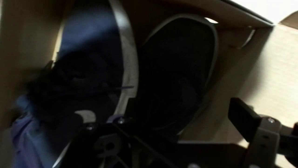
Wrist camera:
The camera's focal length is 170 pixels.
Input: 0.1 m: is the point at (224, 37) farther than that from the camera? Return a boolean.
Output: true
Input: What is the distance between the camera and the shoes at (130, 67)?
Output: roughly 0.196 m
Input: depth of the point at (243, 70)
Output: roughly 0.177 m
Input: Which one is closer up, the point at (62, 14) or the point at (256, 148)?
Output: the point at (256, 148)
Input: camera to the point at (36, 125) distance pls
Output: roughly 0.187 m
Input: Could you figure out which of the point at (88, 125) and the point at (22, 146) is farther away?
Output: the point at (22, 146)
